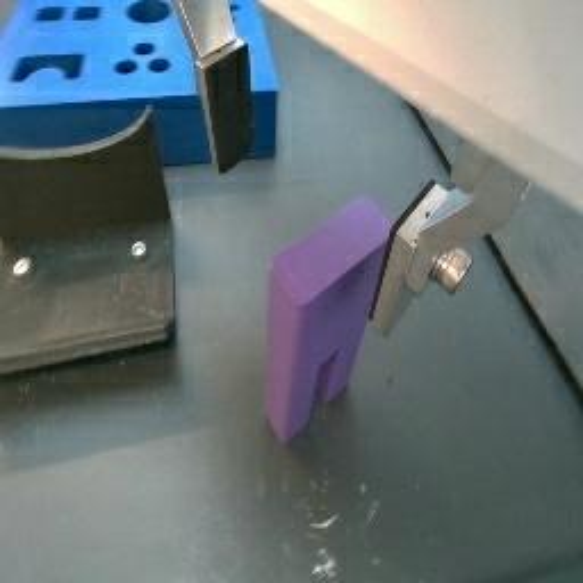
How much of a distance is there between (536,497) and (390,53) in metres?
0.21

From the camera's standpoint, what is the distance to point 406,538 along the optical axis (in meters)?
0.18

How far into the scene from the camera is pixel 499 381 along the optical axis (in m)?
0.23

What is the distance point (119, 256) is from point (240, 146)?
131 millimetres

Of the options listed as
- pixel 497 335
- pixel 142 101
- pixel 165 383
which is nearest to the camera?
pixel 165 383

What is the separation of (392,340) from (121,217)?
204 mm

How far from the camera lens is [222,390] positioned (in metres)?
0.22

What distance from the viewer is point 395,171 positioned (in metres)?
0.33

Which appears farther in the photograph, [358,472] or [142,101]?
[142,101]

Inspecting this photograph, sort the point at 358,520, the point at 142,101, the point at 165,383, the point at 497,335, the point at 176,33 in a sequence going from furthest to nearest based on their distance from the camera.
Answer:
the point at 176,33
the point at 142,101
the point at 497,335
the point at 165,383
the point at 358,520

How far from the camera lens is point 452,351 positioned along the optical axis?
23.9 cm

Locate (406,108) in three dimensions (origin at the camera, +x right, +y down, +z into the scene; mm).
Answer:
(131, -148, 380)

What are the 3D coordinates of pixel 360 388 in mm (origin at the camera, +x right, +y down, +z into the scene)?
(48, 46, 223)

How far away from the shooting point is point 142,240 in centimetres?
25.9

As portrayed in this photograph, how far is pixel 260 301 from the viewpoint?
24.9 cm

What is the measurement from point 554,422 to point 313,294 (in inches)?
7.56

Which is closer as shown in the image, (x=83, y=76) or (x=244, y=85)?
(x=244, y=85)

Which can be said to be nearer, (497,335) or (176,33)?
(497,335)

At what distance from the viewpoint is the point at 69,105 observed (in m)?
0.26

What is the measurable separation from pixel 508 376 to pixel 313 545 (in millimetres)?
154

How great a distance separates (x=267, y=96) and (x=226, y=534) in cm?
23.9

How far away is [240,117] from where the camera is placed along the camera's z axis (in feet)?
0.52

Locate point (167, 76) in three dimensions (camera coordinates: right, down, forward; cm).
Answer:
(-9.5, -13.1, 28.6)
